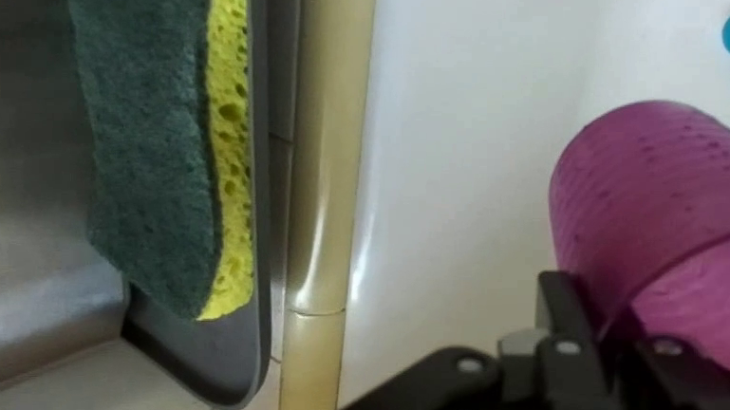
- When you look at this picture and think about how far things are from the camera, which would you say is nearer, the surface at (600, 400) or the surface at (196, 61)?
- the surface at (600, 400)
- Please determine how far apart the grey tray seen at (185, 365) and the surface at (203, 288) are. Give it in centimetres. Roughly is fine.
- approx. 7 centimeters
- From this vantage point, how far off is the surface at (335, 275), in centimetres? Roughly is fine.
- approx. 32 centimeters
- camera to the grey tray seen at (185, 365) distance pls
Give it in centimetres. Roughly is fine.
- approx. 29 centimeters
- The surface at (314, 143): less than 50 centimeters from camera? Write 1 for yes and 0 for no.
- 1
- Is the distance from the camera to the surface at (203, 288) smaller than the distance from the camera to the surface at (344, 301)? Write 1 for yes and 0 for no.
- 1
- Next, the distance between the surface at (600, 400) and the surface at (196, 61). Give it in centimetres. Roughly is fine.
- approx. 16 centimeters
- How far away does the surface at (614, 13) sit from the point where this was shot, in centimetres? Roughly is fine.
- approx. 36 centimeters
